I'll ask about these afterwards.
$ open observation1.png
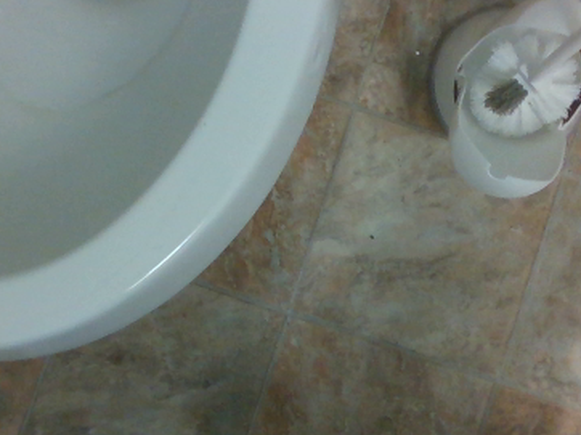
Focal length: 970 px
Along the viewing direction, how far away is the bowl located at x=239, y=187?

49.8 cm

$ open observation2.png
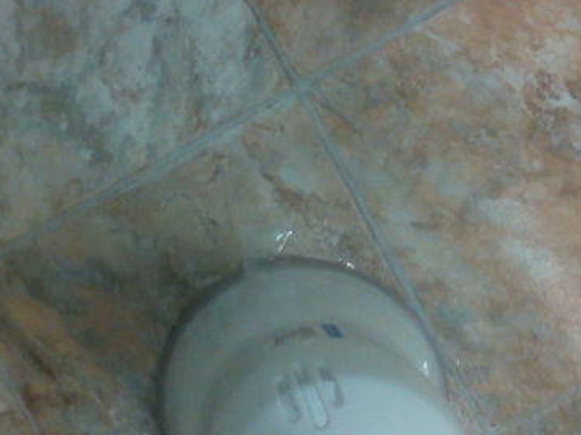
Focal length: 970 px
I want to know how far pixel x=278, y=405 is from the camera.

32.8 cm

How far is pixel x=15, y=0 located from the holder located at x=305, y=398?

24.8 cm

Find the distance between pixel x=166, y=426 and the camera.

47.2 cm

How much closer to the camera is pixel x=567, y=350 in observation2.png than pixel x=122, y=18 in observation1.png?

24.9 cm

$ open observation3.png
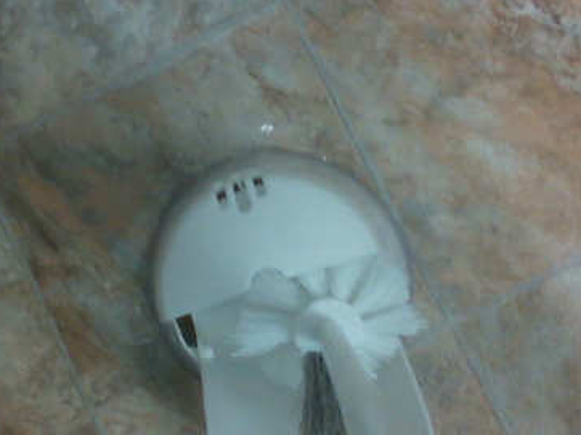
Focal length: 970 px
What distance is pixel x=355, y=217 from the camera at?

36.7 cm

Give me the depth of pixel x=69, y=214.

52.3 cm

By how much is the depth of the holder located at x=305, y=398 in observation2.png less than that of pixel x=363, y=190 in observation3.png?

19.3 cm

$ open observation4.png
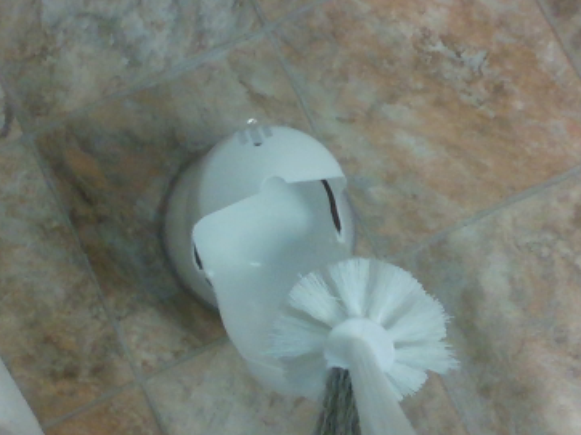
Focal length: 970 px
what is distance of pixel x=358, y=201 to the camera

70.9 cm

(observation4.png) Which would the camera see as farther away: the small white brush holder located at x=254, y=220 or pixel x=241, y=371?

pixel x=241, y=371

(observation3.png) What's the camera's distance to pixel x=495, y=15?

51.8 cm

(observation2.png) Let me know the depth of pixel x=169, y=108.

46.5 cm

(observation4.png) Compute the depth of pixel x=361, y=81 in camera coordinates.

71.9 cm

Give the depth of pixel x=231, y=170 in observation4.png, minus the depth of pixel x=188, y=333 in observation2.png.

7.5 cm

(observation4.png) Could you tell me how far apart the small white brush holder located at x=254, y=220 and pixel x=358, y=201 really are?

14.3 cm

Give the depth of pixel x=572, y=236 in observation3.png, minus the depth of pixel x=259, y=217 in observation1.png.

-35.7 cm

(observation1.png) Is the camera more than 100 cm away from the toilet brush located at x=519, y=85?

no

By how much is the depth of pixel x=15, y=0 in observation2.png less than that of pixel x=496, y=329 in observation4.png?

25.0 cm

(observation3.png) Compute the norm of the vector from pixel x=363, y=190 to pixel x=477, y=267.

7.1 cm

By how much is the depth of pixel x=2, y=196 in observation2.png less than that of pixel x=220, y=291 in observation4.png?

12.4 cm

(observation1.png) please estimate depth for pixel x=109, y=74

69.5 cm

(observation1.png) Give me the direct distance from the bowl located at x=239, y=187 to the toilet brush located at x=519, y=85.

34.6 cm

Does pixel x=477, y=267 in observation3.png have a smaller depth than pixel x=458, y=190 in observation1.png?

yes

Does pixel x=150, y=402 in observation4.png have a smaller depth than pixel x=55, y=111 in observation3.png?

no

